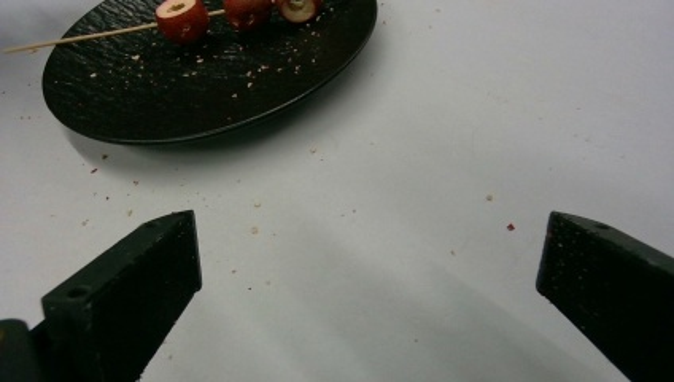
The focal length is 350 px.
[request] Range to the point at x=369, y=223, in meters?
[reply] 0.149 meters.
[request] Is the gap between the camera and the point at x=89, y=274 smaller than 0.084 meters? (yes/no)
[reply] Yes.
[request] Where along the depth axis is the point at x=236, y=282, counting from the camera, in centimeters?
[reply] 14.0 centimeters.
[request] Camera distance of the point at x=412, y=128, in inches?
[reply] 7.0 inches.
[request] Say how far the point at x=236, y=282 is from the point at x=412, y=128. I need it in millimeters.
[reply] 112 millimeters.
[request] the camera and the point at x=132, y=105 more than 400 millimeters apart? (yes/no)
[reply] No.
